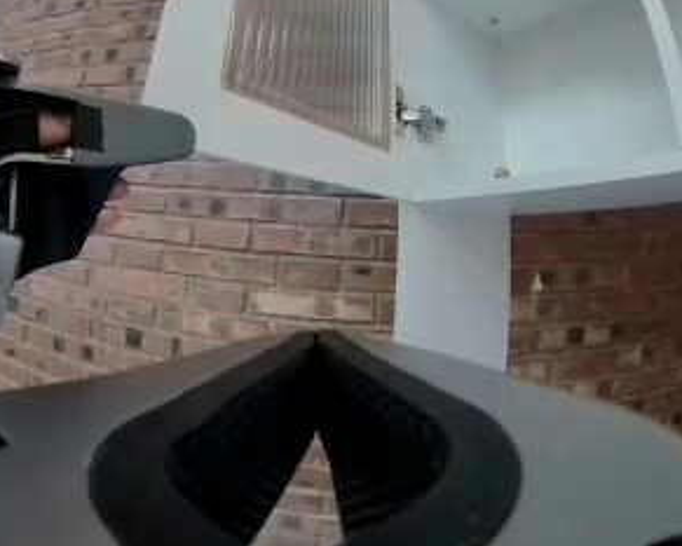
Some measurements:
<question>Pixel (x=453, y=378) and pixel (x=235, y=172): distance? Give it in mm. Digits only.</question>
<answer>664</answer>
<question>camera to pixel (x=338, y=198) distance pls
Give it in mm. Digits only.</question>
<answer>665</answer>
<question>How far is pixel (x=362, y=186) located from pixel (x=125, y=352)? Give it in mm. Digits only.</question>
<answer>657</answer>
